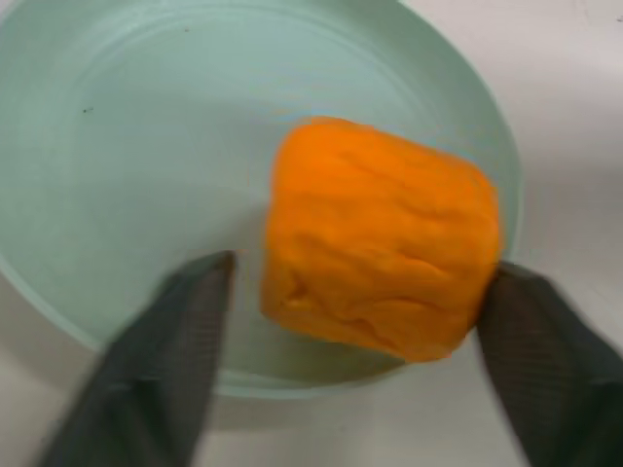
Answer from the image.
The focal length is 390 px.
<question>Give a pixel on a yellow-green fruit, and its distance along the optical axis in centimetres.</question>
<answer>This image doesn't seem to have a yellow-green fruit in it.</answer>
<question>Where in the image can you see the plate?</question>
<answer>column 118, row 146</answer>
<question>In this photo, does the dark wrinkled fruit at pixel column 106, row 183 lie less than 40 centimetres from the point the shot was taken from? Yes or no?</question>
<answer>This photo doesn't show any dark wrinkled fruit.</answer>
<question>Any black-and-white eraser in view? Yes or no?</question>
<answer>no</answer>
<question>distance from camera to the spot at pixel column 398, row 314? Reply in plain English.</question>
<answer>Looks like 8.8 centimetres.</answer>
